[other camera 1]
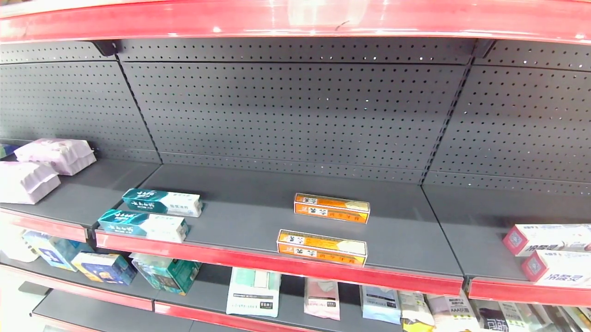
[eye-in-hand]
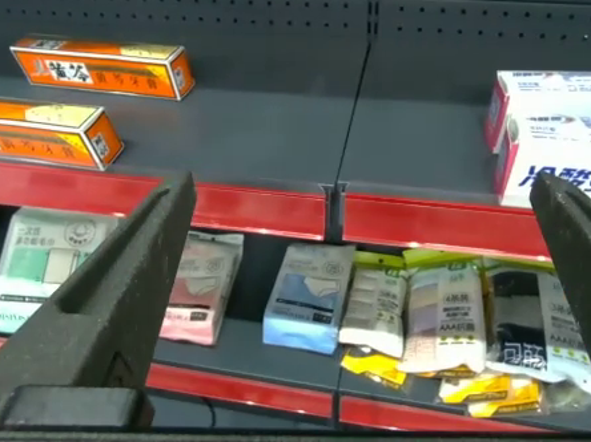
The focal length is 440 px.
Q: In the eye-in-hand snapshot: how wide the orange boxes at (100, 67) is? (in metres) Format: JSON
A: {"value_m": 0.051}
